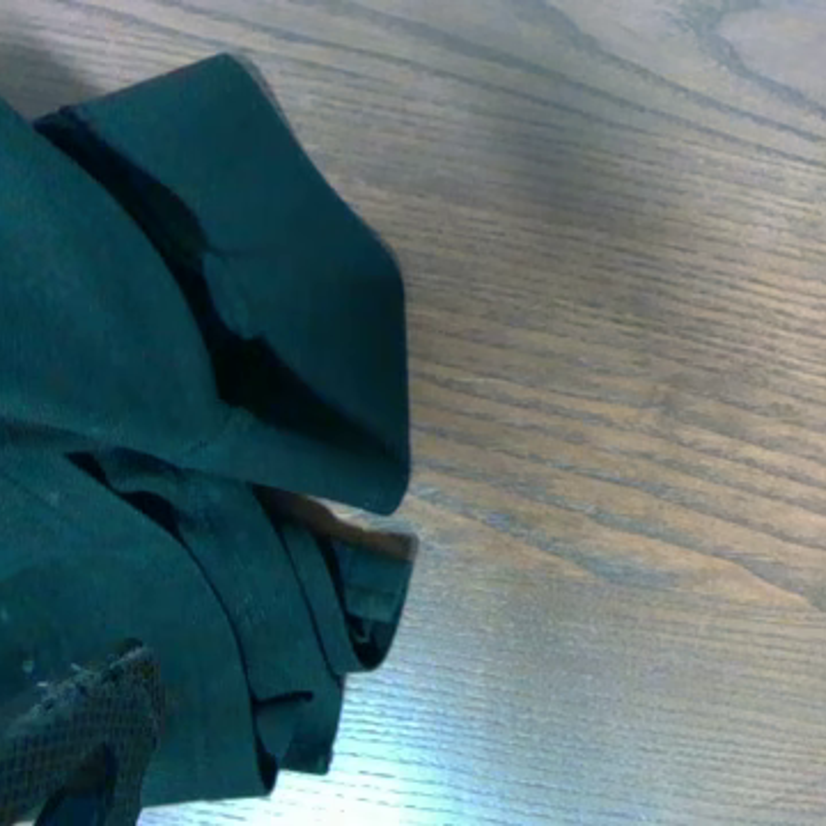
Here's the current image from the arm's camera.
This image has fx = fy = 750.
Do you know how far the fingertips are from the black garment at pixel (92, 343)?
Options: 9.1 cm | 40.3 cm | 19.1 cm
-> 19.1 cm
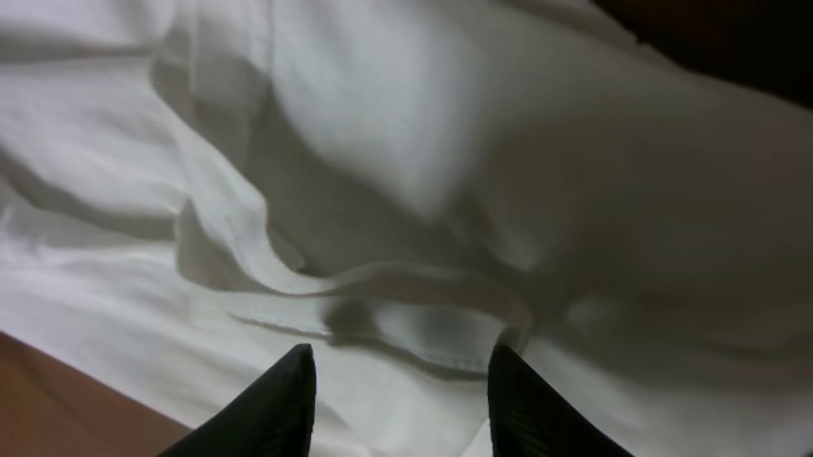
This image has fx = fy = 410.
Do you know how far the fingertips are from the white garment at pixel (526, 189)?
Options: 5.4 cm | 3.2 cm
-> 5.4 cm
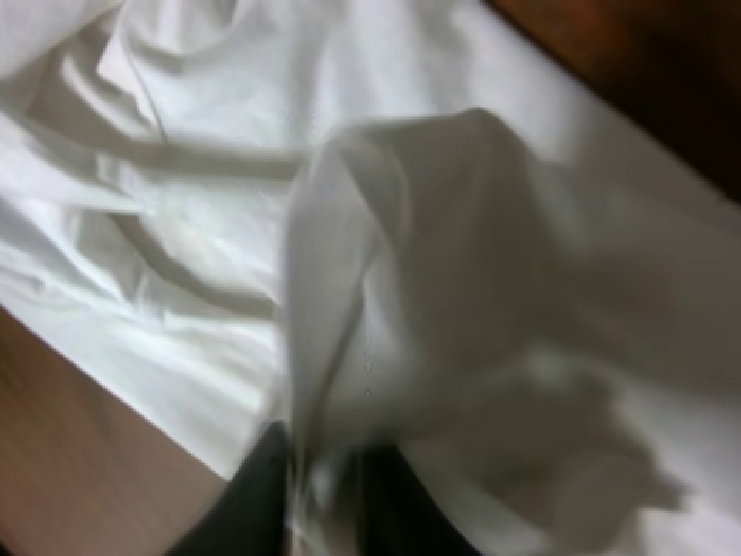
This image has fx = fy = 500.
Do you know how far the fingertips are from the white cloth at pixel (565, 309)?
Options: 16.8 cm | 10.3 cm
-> 10.3 cm
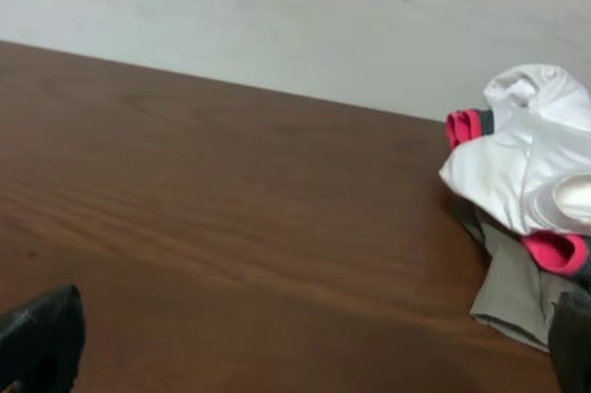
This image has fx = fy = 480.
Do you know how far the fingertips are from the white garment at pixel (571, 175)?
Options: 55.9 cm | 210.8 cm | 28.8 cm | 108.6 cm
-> 28.8 cm
